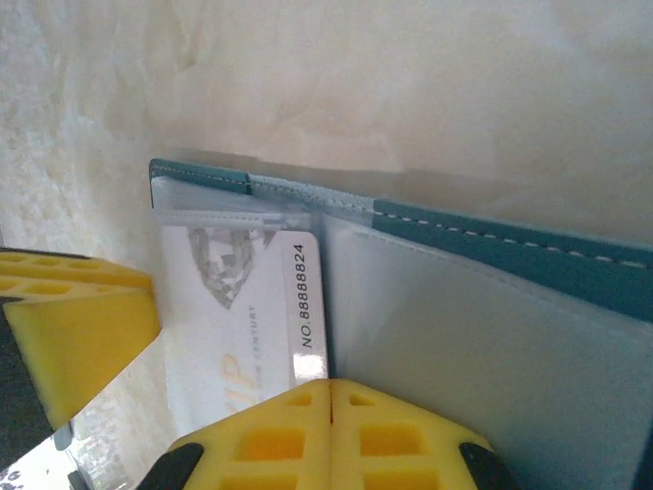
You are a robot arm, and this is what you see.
The silver-white credit card at [246, 307] lies at a distance from pixel [315, 334] of about 0.9 inches.
The silver-white credit card at [246, 307] sits 4.1 inches from the camera.
The distance from the camera to pixel [364, 240] is 3.2 inches.
Measured from the camera, pixel [10, 174] is 14.5 inches away.
Ranking pixel [196, 86] and pixel [17, 396] by depth, the farther comes out as pixel [196, 86].
In camera coordinates, pixel [223, 245] has a depth of 4.1 inches.
The photo places pixel [60, 402] at a depth of 4.1 inches.
